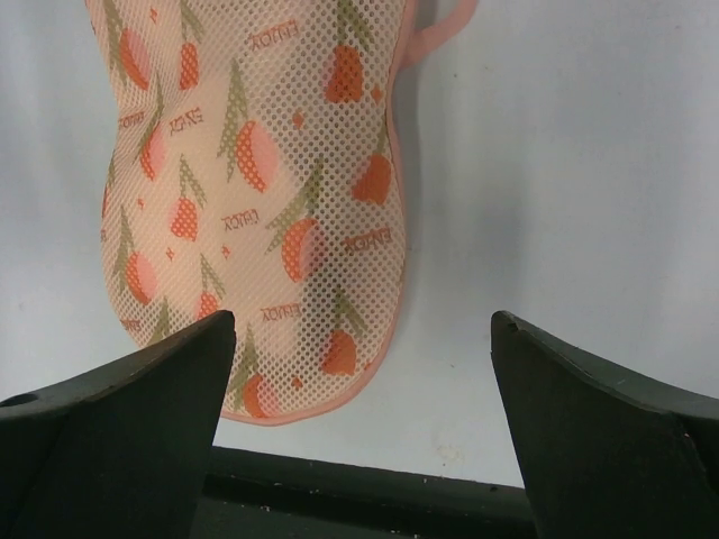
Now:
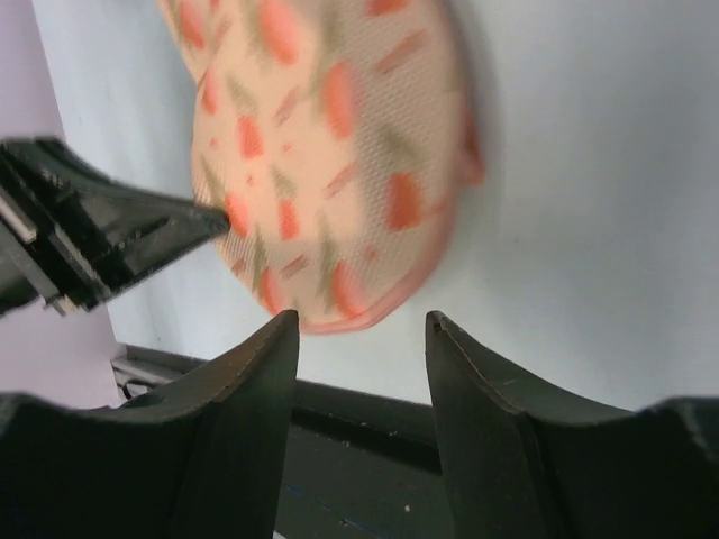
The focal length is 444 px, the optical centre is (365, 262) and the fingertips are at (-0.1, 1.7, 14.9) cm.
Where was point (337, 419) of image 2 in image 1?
[242, 480]
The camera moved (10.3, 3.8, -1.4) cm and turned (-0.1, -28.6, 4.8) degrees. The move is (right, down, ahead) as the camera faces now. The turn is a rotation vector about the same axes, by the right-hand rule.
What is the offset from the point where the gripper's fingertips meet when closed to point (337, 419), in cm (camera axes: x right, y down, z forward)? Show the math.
Match in image 1: (242, 480)
Lens distortion: small
With the camera's turn undone = (242, 480) rotated by (0.1, 28.6, -4.8) degrees = (487, 479)
Shift in x = 487 - 337 = 150 px
Pixels from centre = 487 - 365 = 122 px
Depth = (focal length * move right - pixels from centre * move ahead) / shift = (444 * 10.3 - 122 * (-1.4)) / 150 = (4573.2 - (-170.8)) / 150 = 4744 / 150 = 31.6 cm
Right of the camera = (x - centre x) * depth / focal length = (337 - 365) * 31.6 / 444 = -2.0 cm
Down from the camera = (y - centre y) * depth / focal length = (419 - 262) * 31.6 / 444 = 11.2 cm
From the fingertips = (right, down, depth) - fingertips = (-2.0, 11.2, 31.6) - (-0.1, 1.7, 14.9) = (-1.9, 9.5, 16.7) cm
Would closing now pinch that exact spot? no
